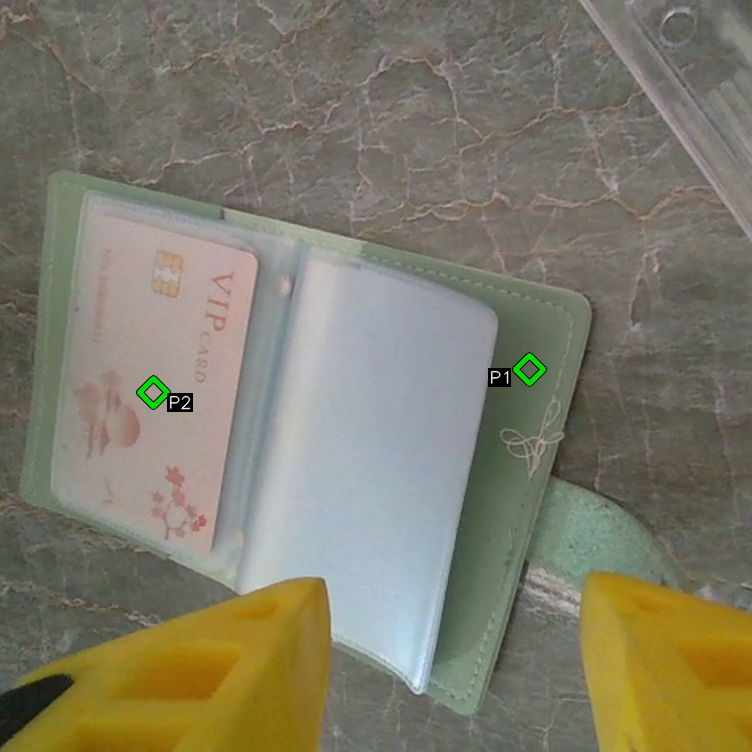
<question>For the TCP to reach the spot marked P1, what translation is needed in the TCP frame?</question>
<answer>1.8 centimetres to the right, then 1.1 centimetres up, then 5.9 centimetres forward</answer>
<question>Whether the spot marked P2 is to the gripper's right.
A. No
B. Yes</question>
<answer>A. No</answer>
